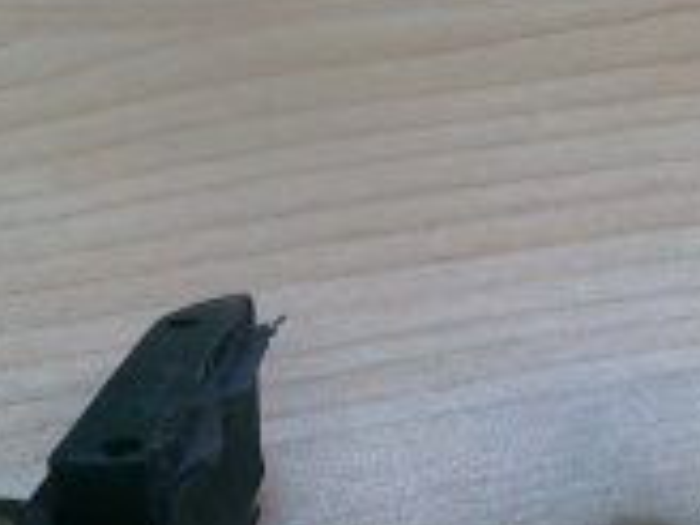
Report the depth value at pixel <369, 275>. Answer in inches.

about 5.1 in

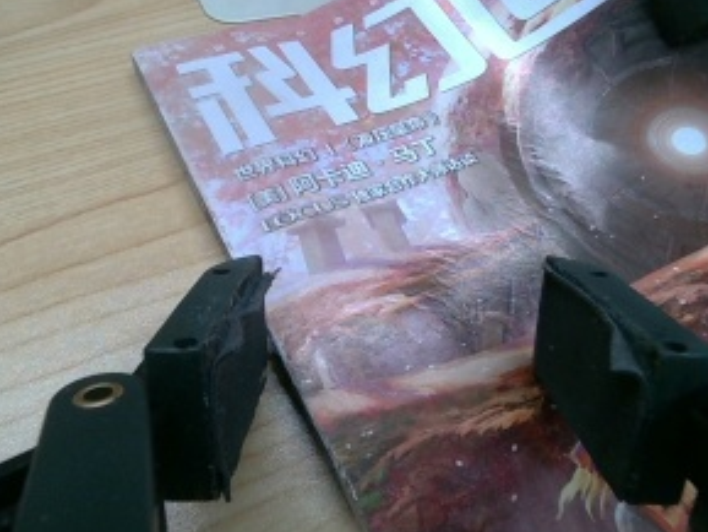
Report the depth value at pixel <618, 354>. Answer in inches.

about 2.8 in

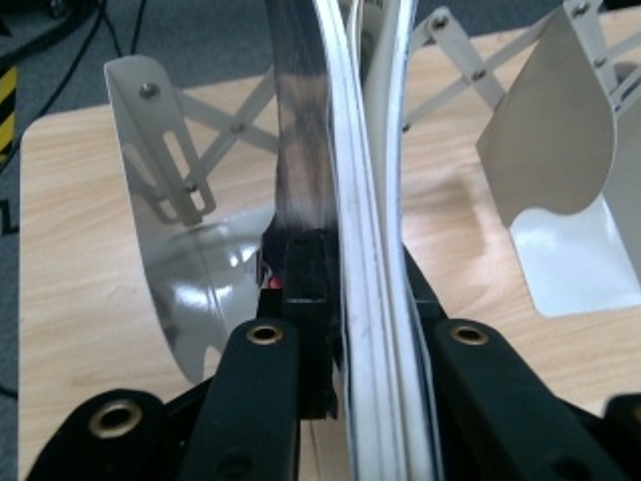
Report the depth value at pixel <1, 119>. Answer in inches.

about 43.1 in

